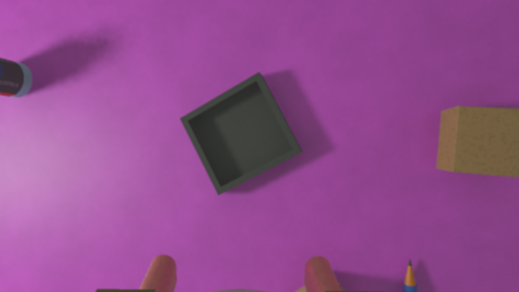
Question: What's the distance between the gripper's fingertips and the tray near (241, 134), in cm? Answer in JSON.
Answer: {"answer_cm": 30.0}

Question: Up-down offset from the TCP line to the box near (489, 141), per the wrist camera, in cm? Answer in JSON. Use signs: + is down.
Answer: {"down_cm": -2.2}

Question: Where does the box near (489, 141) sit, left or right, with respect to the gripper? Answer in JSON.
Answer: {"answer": "right"}

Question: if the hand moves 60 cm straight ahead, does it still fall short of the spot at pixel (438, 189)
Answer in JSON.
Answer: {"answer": false}

